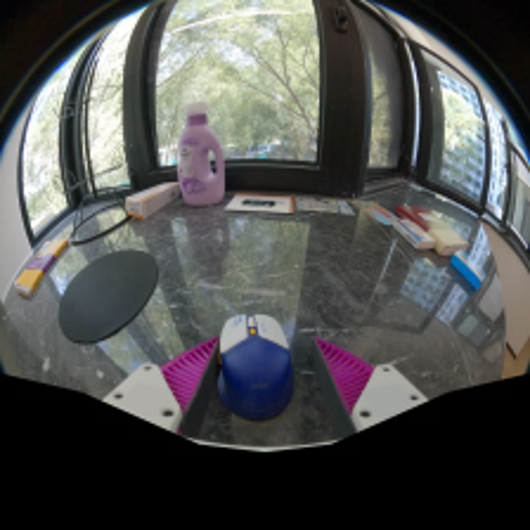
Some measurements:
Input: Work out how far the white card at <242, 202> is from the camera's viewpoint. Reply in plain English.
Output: 506 millimetres or so.
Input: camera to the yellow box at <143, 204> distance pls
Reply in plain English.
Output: I'd say 434 millimetres.
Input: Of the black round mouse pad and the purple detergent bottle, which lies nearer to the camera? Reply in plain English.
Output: Looks like the black round mouse pad.
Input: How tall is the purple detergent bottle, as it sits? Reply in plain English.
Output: It's 250 millimetres tall.
